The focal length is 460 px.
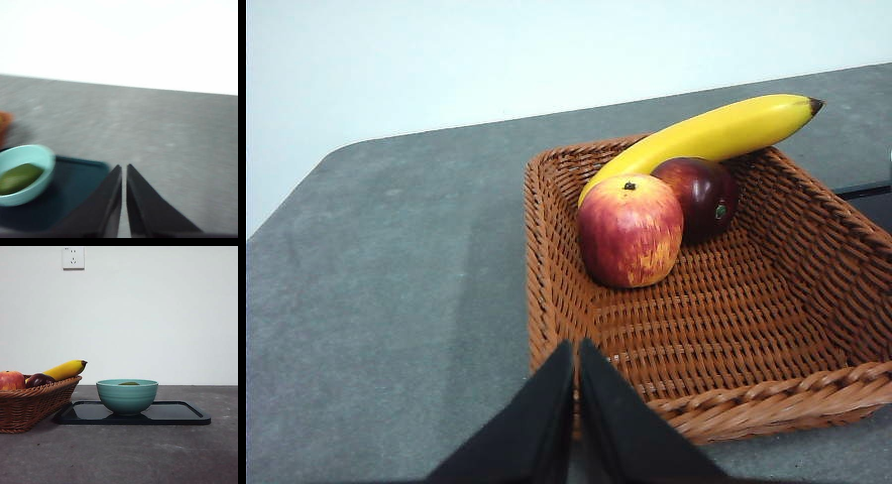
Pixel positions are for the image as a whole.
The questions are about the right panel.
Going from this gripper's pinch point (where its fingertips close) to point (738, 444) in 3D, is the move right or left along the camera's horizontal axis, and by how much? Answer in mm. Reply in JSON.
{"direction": "right", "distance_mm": 76}

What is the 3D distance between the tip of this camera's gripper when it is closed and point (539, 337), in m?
0.09

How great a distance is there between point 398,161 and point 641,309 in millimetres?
431

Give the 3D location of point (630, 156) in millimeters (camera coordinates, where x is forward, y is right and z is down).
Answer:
(356, 41, -67)

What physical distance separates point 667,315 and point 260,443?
243 mm

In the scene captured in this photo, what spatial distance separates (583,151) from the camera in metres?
0.40

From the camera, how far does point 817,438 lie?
21.9 cm

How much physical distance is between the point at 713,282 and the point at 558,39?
1.498 ft

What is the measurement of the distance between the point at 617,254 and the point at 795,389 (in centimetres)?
13.2

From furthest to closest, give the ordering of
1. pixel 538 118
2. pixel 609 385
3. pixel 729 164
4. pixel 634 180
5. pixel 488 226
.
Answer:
pixel 538 118 > pixel 488 226 > pixel 729 164 > pixel 634 180 > pixel 609 385

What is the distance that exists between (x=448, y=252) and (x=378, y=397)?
0.15 metres

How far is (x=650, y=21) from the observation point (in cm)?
63.3

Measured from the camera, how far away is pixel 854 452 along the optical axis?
212 mm

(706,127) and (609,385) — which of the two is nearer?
(609,385)

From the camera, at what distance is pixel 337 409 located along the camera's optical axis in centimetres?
26.5

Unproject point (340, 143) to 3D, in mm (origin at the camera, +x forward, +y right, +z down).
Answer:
(669, -343, -144)

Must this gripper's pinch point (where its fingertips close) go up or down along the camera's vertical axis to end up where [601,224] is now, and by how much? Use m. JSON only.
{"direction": "up", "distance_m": 0.041}

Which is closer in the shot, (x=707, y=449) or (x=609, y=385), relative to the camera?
(x=609, y=385)

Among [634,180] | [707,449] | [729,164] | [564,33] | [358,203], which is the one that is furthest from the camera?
[564,33]

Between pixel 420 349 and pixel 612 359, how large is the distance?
0.13m

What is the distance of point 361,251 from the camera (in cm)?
41.1

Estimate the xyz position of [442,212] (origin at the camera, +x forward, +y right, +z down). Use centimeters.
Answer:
(45.7, -13.4, -2.9)

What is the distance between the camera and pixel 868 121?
531 millimetres

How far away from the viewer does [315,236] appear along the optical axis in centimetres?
44.4

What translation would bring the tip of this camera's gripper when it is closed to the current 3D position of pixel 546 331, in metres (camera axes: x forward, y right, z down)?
(0.091, -0.015, 0.012)

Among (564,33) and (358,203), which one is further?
(564,33)

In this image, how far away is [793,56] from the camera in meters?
0.69
